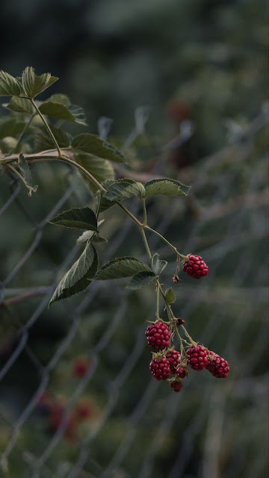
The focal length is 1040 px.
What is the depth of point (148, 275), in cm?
70.6
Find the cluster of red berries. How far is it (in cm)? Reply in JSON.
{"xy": [177, 361], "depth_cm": 72.9}
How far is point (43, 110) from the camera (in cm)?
79.5
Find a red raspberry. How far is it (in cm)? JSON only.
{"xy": [158, 335], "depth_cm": 70.7}
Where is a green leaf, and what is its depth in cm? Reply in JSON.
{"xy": [78, 275], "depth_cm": 71.5}
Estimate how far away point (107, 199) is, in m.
0.734
